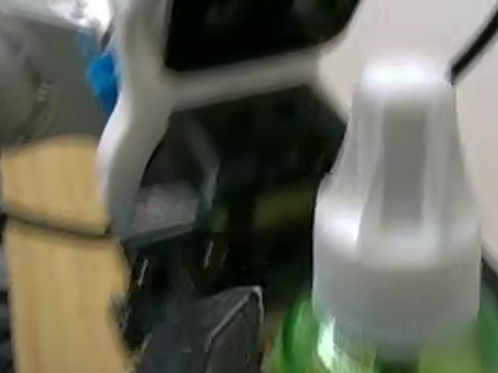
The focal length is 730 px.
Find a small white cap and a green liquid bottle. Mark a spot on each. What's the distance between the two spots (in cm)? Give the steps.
Small white cap: pixel (395, 212), depth ~ 9.7 cm
Green liquid bottle: pixel (392, 362), depth ~ 11.2 cm
Gap across the image ~ 2.2 cm
Depth gap = 11.2 - 9.7 = 1.5 cm
Distance = sqrt(gap across the image**2 + depth gap**2) = sqrt(2.2**2 + 1.5**2) = 2.7 cm
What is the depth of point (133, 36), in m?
0.15
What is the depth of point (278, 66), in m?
0.17
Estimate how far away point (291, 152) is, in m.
0.16
